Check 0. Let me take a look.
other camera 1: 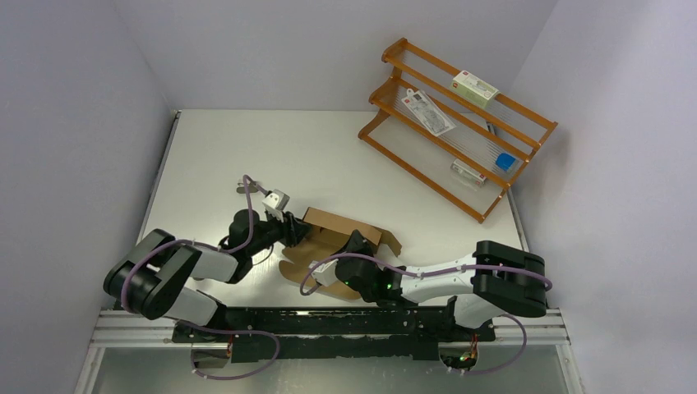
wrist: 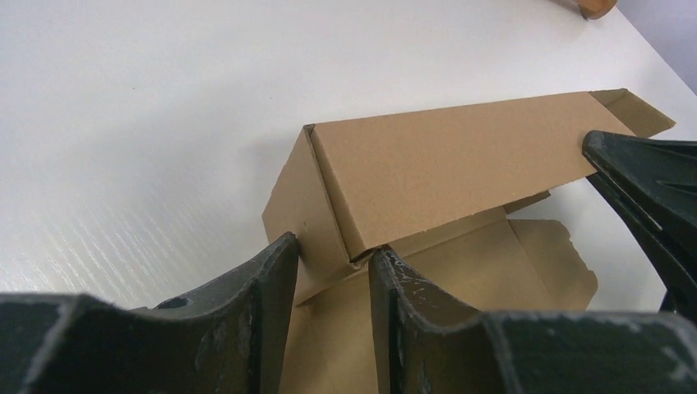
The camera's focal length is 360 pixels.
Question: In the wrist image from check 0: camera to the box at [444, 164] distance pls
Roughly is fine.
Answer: about 14 cm

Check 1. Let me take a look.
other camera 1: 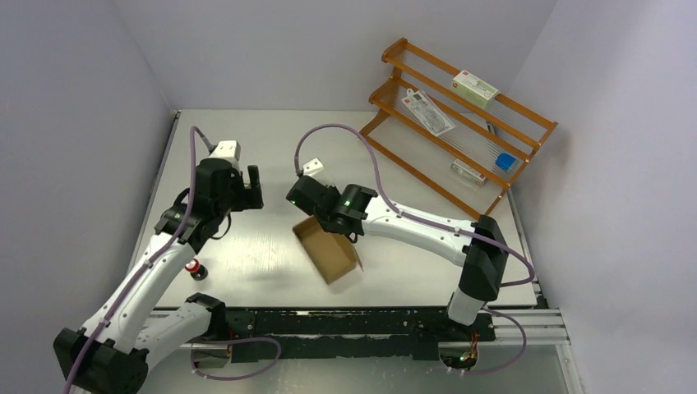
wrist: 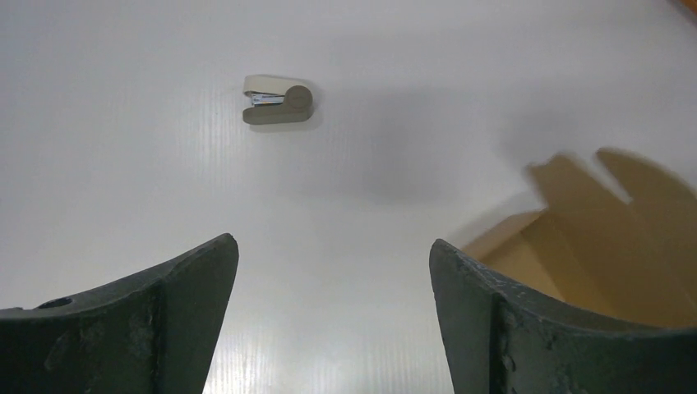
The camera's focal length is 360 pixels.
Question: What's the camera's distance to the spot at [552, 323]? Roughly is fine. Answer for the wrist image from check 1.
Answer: about 6 cm

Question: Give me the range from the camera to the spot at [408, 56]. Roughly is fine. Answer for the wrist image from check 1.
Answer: about 37 cm

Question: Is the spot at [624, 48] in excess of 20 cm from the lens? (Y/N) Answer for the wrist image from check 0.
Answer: Y

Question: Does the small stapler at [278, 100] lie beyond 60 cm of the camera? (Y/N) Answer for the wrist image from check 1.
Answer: N

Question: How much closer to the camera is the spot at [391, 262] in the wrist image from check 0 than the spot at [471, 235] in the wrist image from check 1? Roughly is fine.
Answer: 24 cm

